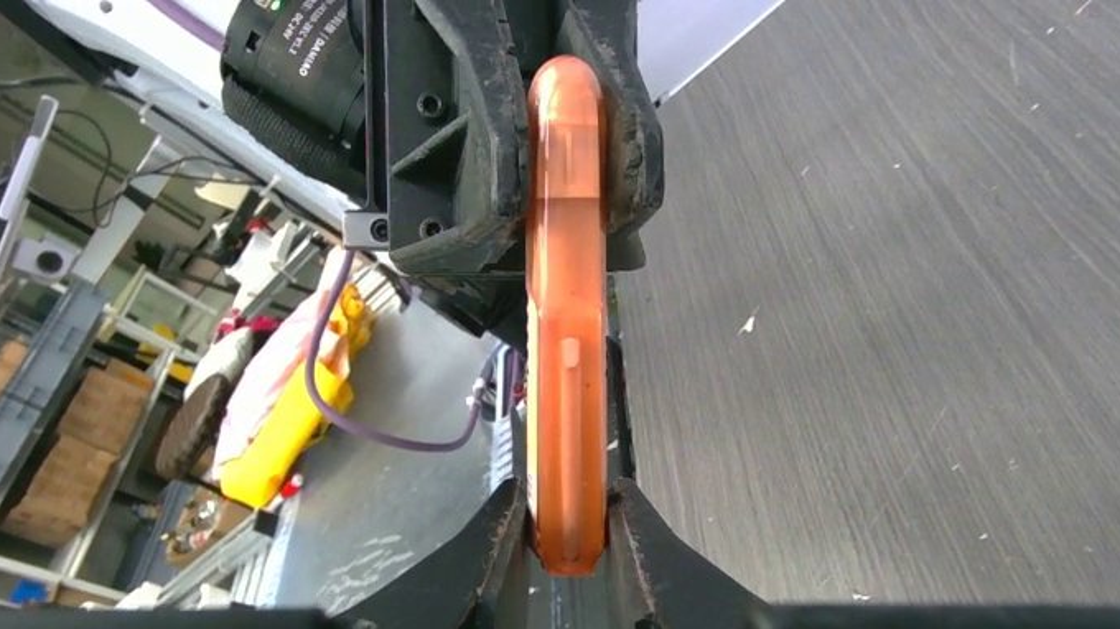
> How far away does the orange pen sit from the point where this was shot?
11.2 centimeters
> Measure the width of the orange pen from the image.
1.2 centimeters
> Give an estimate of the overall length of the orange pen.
8.5 centimeters
